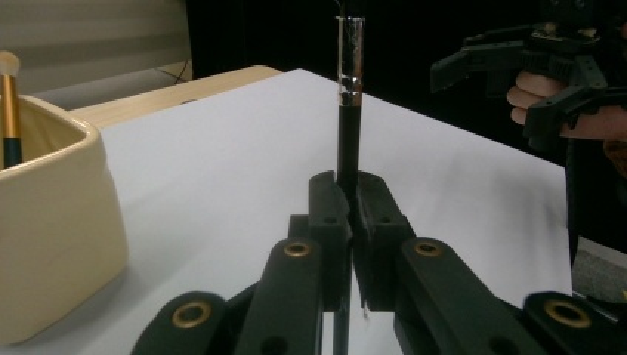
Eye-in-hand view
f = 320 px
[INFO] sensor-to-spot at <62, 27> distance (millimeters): 1215
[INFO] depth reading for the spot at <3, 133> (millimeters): 181
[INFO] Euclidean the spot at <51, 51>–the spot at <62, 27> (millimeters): 101
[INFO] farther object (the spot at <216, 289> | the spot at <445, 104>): spot at <445, 104>
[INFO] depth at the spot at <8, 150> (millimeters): 180
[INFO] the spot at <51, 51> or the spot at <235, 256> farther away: spot at <51, 51>
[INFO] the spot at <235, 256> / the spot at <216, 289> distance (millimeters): 32
